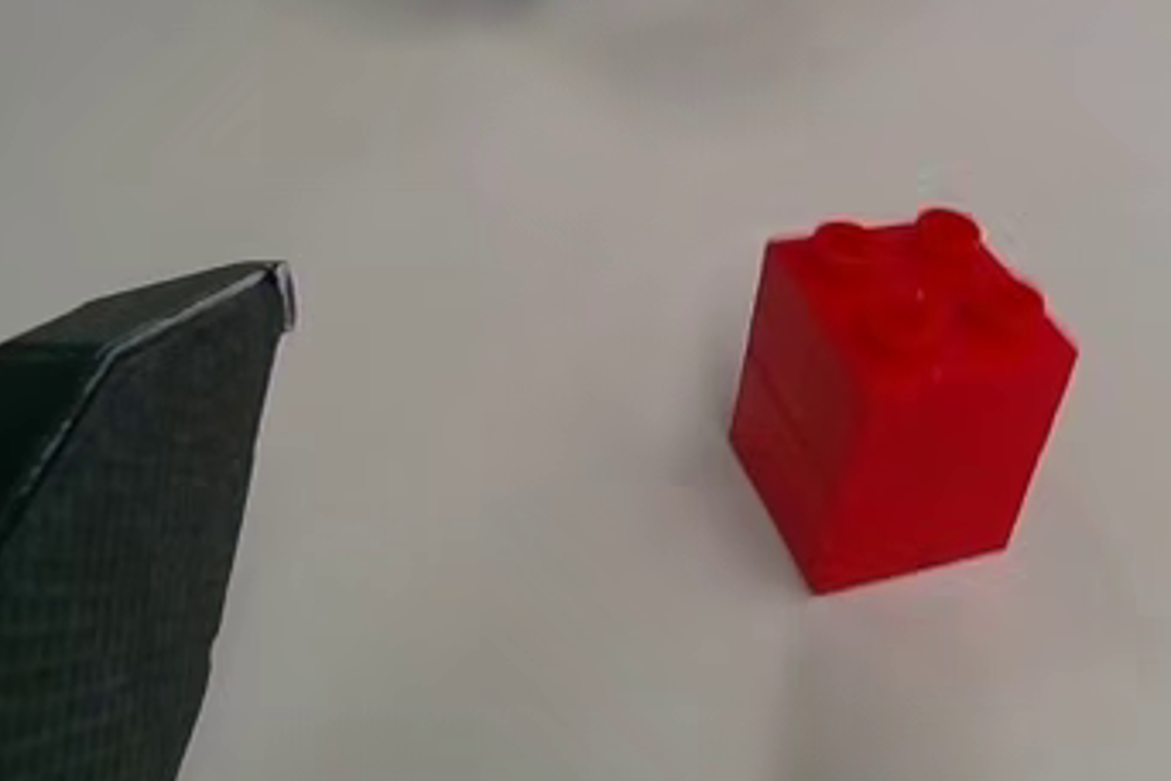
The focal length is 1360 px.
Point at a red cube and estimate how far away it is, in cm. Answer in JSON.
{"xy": [909, 368], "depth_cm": 16.3}
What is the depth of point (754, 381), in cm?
19.0
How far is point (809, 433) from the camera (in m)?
0.177
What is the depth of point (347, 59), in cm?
28.6
